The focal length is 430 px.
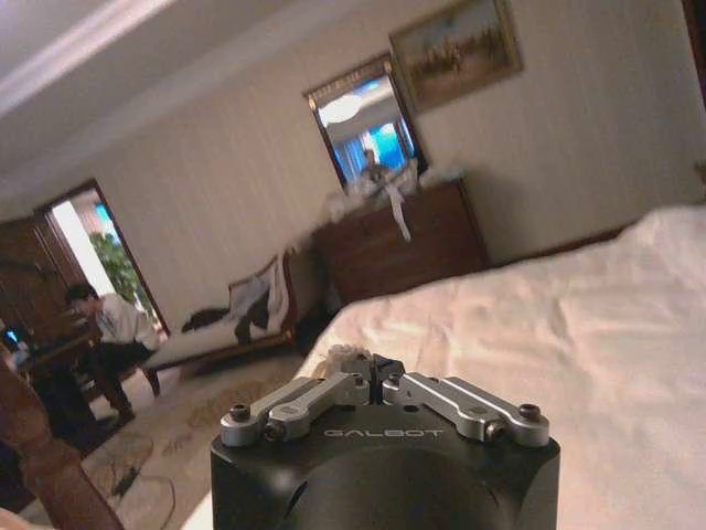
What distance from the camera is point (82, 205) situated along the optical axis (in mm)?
4576

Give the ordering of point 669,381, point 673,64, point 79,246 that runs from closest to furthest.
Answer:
point 669,381 < point 673,64 < point 79,246

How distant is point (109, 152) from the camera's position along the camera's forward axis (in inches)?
165.14

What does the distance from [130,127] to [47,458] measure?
3954mm

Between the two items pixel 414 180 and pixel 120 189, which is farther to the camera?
pixel 120 189

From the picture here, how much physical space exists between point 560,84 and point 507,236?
1.155 m

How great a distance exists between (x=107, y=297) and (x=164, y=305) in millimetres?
975

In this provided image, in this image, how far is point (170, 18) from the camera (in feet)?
9.193

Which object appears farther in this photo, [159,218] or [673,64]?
[159,218]

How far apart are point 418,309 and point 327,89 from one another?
2522mm

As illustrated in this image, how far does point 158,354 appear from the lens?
3742mm

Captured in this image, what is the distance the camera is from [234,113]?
3.735 metres

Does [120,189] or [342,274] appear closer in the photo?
[342,274]

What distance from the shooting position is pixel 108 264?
4.974m

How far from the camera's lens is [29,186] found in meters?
4.600

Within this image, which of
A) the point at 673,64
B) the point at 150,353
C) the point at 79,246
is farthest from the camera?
the point at 79,246

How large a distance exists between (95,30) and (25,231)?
8.772 ft

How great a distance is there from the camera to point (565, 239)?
10.946ft

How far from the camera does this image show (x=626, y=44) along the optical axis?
288.4cm

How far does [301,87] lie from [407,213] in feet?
4.683

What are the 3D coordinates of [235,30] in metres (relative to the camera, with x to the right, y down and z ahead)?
(-0.868, -1.850, 3.324)

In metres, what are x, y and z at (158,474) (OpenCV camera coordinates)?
(-1.082, 1.178, 2.453)

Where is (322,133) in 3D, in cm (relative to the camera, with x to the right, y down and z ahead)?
(-20.3, -111.2, 353.6)
